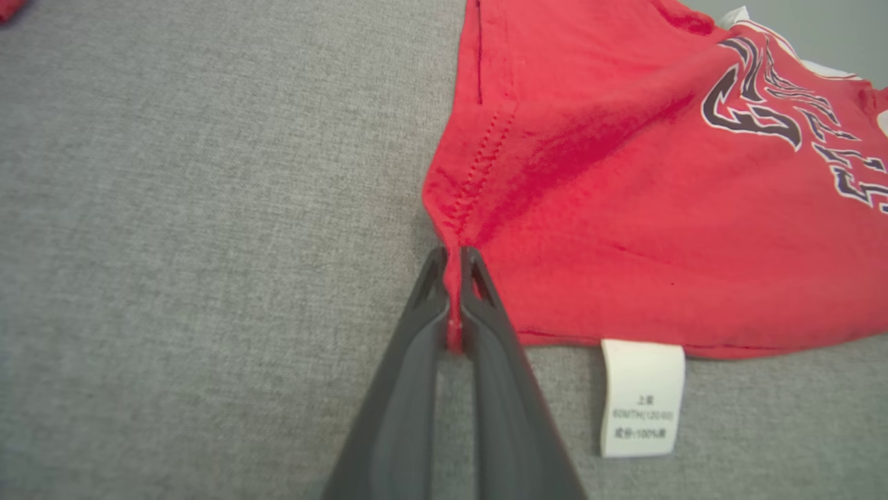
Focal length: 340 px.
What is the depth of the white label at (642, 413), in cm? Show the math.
True size ≈ 3.2 cm
Edges: (642, 456), (643, 342)
Size in pixels = sqrt((643 - 642)^2 + (456 - 342)^2) = 114 px
Distance = focal length * true size / size in pixels = 340 * 3.2 / 114 = 9.5 cm
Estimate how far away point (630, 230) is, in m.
0.128
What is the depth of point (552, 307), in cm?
10.7
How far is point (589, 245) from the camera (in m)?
0.121
